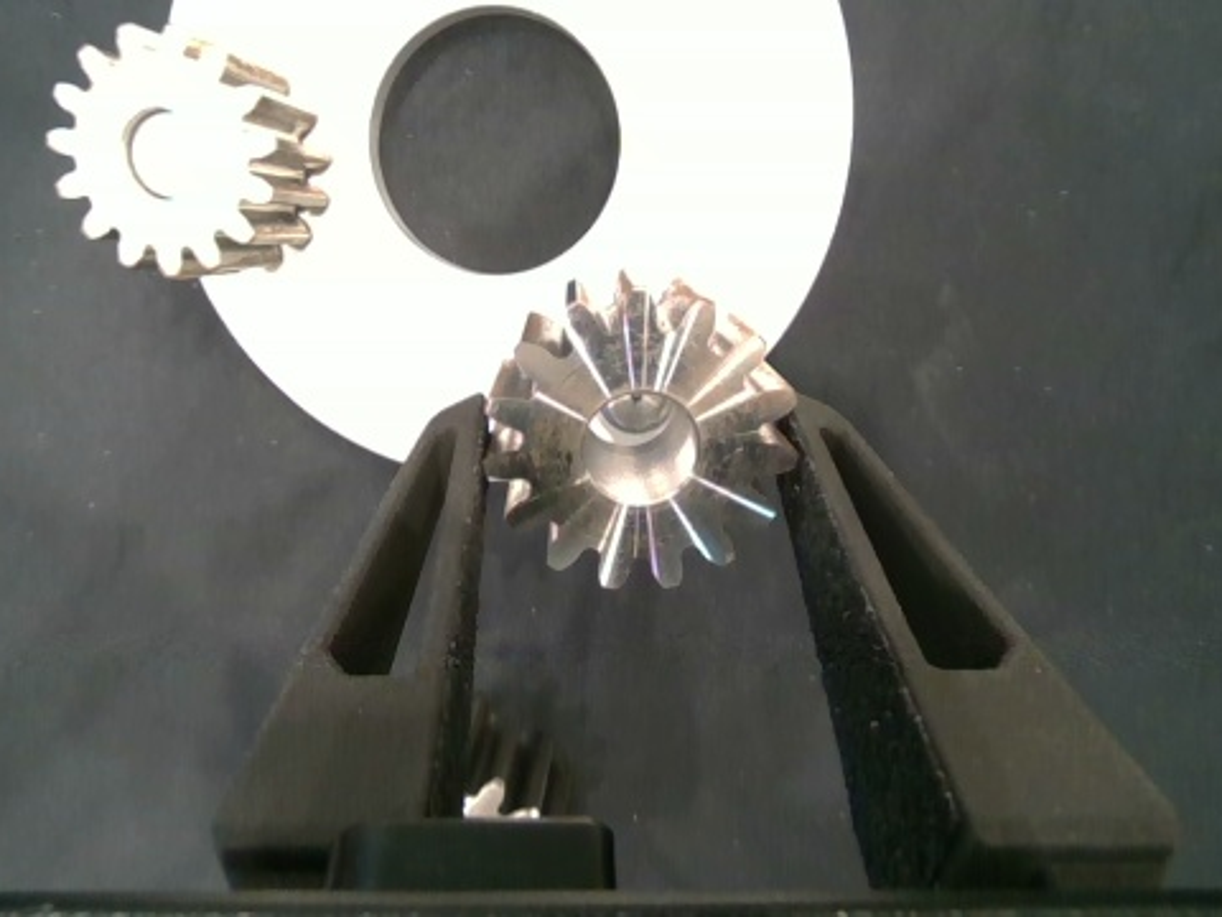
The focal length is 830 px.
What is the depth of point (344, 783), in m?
0.067
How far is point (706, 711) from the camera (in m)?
0.199
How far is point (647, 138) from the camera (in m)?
0.164
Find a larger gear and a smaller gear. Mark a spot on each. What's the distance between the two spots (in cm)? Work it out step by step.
Larger gear: pixel (640, 398), depth ≈ 10.6 cm
Smaller gear: pixel (182, 141), depth ≈ 14.7 cm
Difference across the image ≈ 9.2 cm
Depth difference = 14.7 - 10.6 = 4.1 cm
Straight-line distance = √(difference across the image² + depth difference²) = √(9.2² + 4.1²) = 10.1 cm
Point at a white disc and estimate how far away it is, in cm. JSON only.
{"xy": [375, 329], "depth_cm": 17.9}
